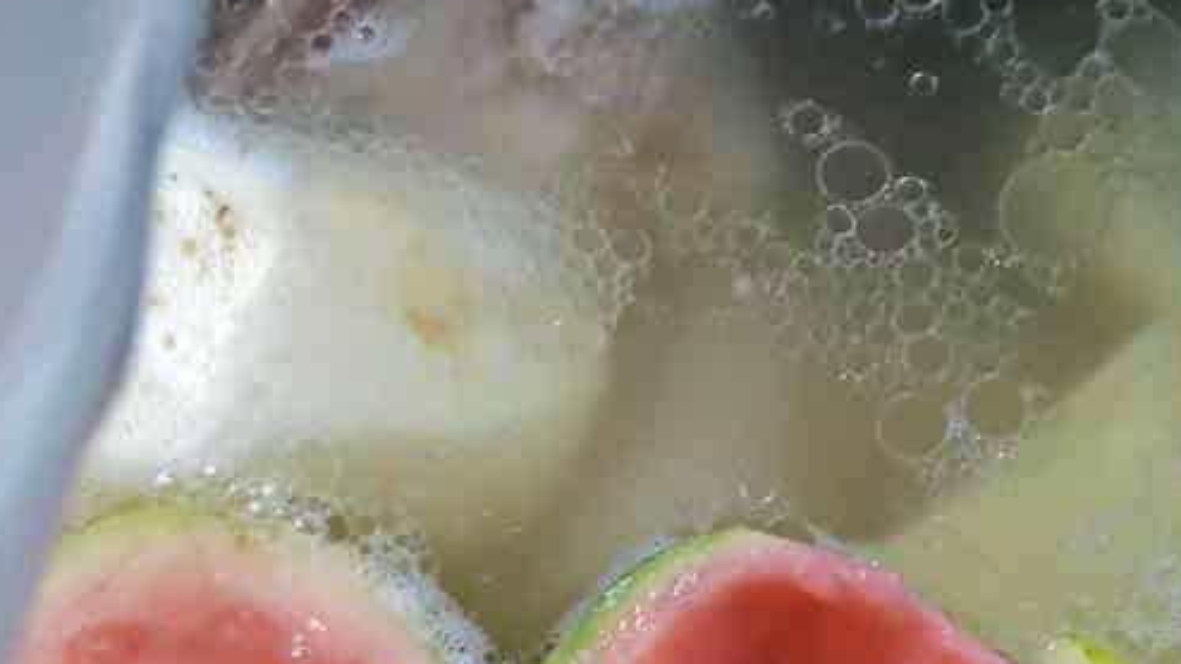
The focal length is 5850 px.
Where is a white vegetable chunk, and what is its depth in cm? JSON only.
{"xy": [350, 337], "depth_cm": 52.9}
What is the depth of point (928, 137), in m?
0.555
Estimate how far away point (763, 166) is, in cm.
55.2
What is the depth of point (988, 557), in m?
0.526
